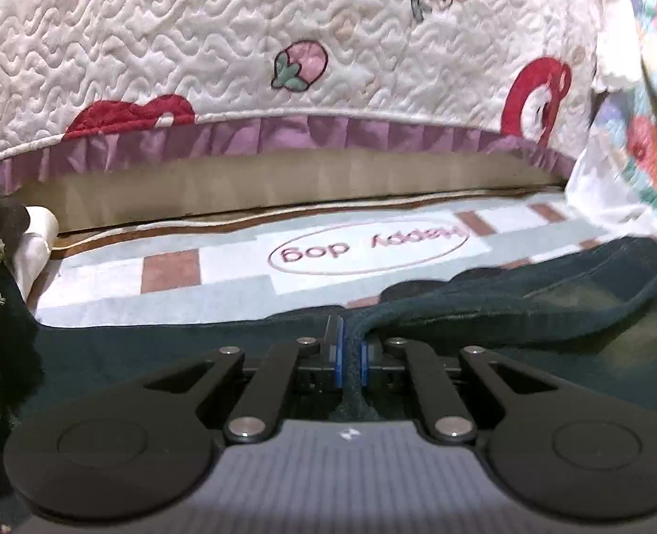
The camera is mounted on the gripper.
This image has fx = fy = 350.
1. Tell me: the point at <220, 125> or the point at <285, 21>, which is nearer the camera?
The point at <285, 21>.
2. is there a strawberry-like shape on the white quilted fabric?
yes, there's a pink one with green leaves.
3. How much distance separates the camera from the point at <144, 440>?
~55 millimetres.
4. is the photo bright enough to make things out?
yeah, it's brightly lit and easy to see.
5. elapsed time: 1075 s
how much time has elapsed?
1075 s
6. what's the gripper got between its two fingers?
a fold of dark fabric
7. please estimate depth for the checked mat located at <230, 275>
~378 millimetres.
